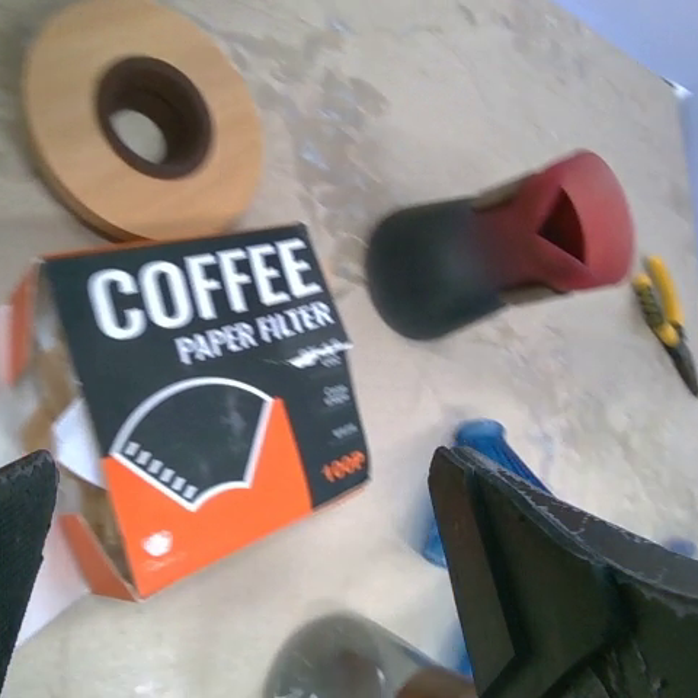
Relative to the gripper, the coffee filter box located at (221, 381) is on the left.
The forward offset of the coffee filter box located at (221, 381) from the gripper's fingertips along the gripper's pointing direction is 87 millimetres.
